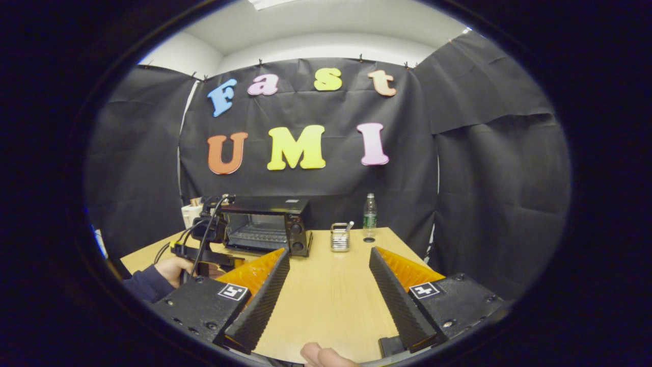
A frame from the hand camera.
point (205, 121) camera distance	0.884 m.
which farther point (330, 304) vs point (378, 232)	Point (378, 232).
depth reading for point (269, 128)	0.918 m.
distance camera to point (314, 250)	0.609 m.
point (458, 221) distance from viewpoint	0.668 m.
